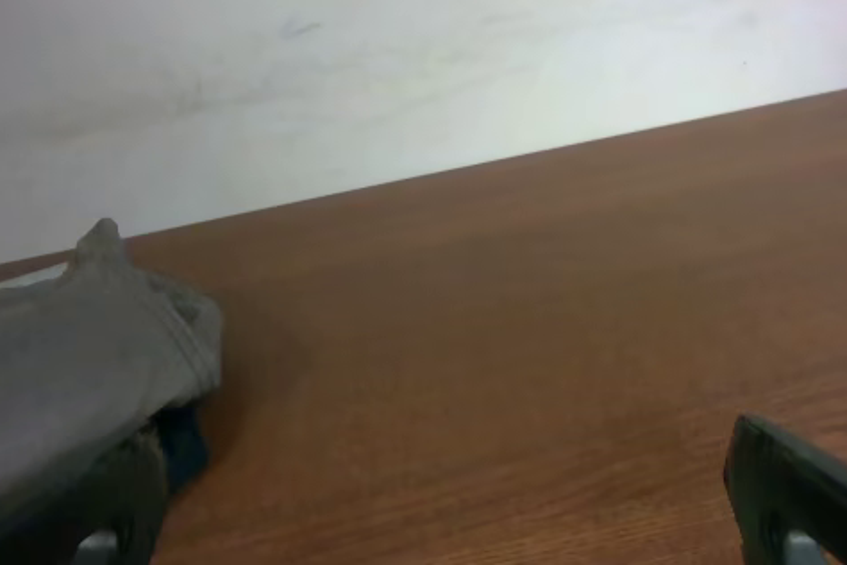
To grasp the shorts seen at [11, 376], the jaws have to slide left.
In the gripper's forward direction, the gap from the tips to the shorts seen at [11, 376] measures 16.0 cm.
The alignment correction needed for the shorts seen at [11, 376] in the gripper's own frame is 22.2 cm left and 11.6 cm down.
